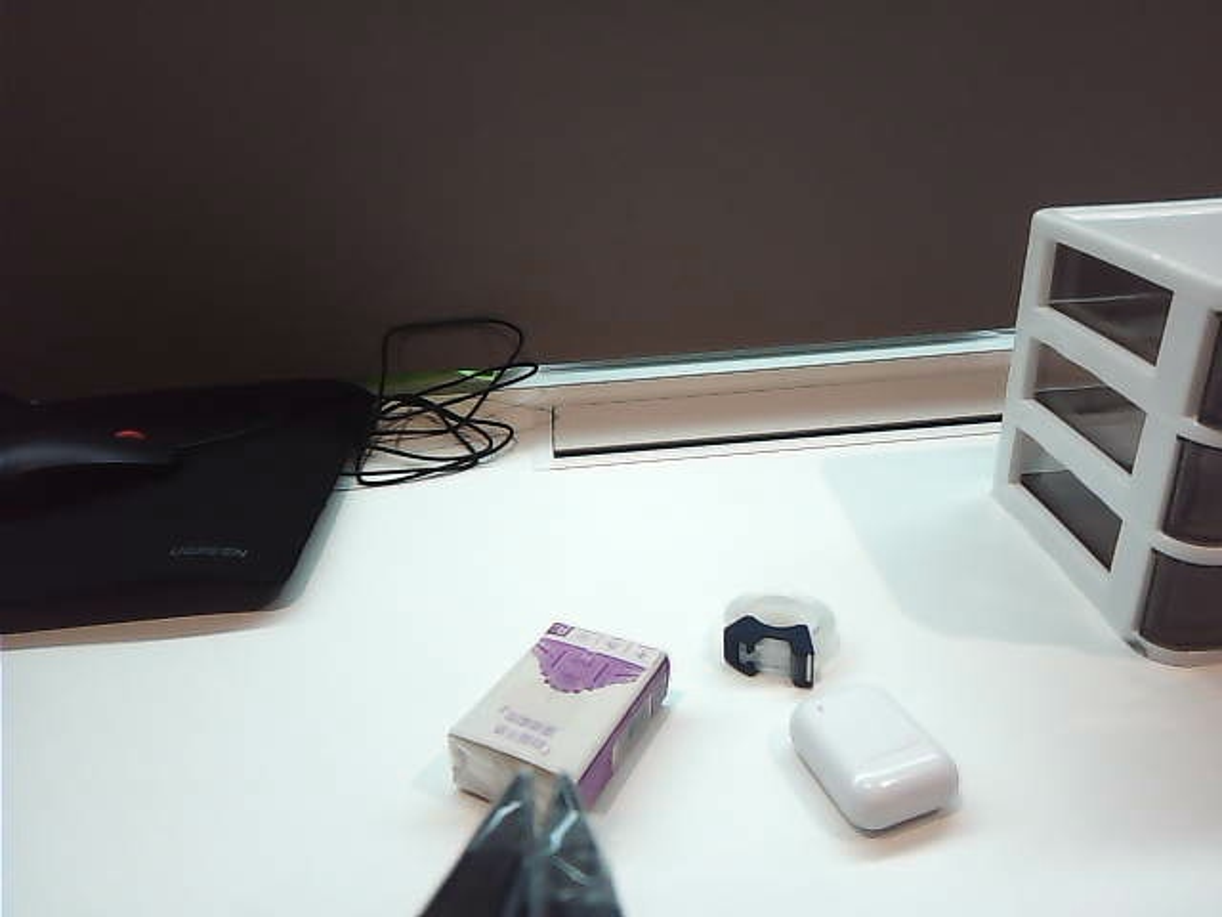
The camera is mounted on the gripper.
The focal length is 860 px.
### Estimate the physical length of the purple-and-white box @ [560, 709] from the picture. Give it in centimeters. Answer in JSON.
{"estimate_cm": 8.0}

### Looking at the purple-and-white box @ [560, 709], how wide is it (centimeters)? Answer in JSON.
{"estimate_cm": 5.6}

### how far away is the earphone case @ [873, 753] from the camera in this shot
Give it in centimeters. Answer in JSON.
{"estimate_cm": 29.7}

